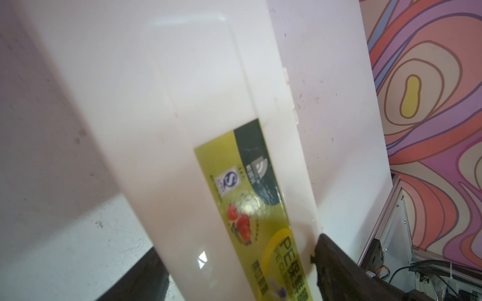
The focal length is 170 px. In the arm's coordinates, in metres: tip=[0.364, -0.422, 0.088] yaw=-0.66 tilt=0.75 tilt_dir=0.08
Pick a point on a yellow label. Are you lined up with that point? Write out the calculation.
Yellow label: at (233, 158)
Going straight down, the gripper lands at: (241, 243)
Offset right in the picture ≈ -0.018 m
Offset up in the picture ≈ 0.046 m
Picture right, in the arm's axes = (cos(yaw), sin(yaw)) = (cos(-0.66), sin(-0.66)) = (0.790, -0.613)
Picture up, in the arm's axes = (-sin(yaw), cos(yaw)) = (0.613, 0.790)
Move = offset right × picture right + offset up × picture up = -0.018 × (0.790, -0.613) + 0.046 × (0.613, 0.790) = (0.014, 0.047) m
New position = tip + move = (0.364, -0.422) + (0.014, 0.047) = (0.378, -0.375) m
Length of the move = √(0.014² + 0.047²) = 0.049 m
Lined up (within 0.02 m)? 0.049 ≥ 0.02, so no
